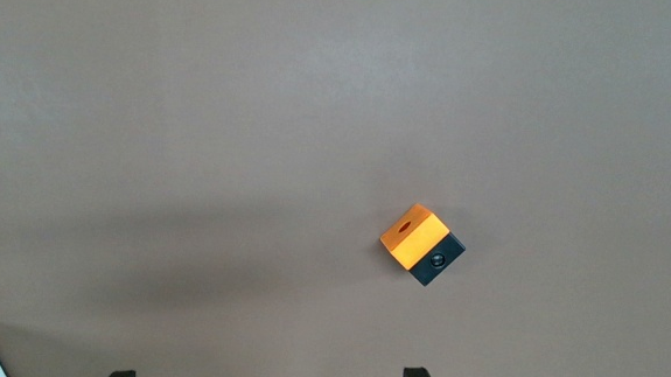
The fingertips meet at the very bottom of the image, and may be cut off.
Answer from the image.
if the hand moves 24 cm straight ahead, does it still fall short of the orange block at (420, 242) Yes.
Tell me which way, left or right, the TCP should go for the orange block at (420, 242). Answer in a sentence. To grasp the orange block at (420, 242), the jaws have to slide right.
